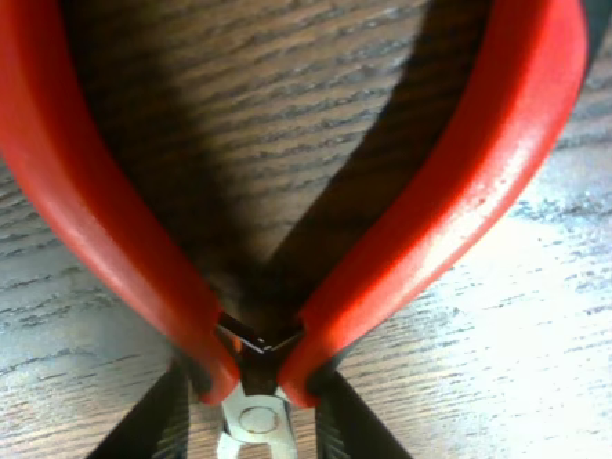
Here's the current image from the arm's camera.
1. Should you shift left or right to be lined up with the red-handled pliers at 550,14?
right
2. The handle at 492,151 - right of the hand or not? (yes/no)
yes
